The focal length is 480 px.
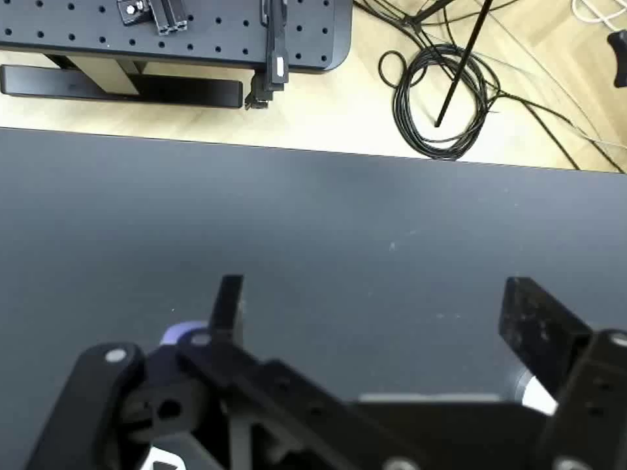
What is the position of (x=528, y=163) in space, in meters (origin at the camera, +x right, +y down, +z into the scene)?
(0.693, -0.231, 1.592)

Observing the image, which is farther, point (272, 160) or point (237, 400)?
point (272, 160)

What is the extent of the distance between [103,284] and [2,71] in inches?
35.38

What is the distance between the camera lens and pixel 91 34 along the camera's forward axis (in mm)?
512

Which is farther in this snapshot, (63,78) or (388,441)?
(63,78)

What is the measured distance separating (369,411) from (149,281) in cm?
54.7

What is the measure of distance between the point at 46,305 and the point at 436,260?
1.699 ft

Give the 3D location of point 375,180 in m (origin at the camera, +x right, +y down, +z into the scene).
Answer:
(0.084, -0.074, 0.653)

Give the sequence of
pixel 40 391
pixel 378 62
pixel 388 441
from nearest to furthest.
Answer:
1. pixel 388 441
2. pixel 40 391
3. pixel 378 62

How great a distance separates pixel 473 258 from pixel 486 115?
95.9cm

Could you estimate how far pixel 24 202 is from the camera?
54.6 cm

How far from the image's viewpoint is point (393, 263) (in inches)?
26.63

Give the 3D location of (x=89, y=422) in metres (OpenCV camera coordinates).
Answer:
(-0.041, 0.034, 0.085)

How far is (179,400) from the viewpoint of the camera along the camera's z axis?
112 mm

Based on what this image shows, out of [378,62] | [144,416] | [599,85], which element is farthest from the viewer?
[599,85]

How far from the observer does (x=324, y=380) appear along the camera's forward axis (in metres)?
0.674

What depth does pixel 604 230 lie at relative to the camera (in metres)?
0.760

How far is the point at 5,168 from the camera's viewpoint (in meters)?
0.536

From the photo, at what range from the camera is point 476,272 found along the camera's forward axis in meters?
0.713

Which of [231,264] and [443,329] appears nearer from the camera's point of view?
[231,264]

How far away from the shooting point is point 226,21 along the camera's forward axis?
1.747ft

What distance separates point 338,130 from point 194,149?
882 mm

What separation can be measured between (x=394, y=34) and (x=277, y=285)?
3.513 ft
